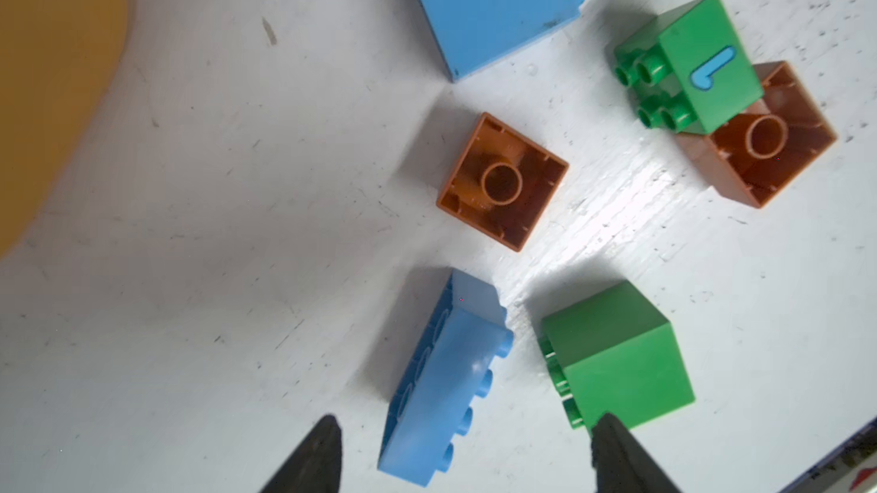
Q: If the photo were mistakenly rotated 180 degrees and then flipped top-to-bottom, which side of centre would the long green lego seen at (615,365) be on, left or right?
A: left
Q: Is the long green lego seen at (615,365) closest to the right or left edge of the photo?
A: right
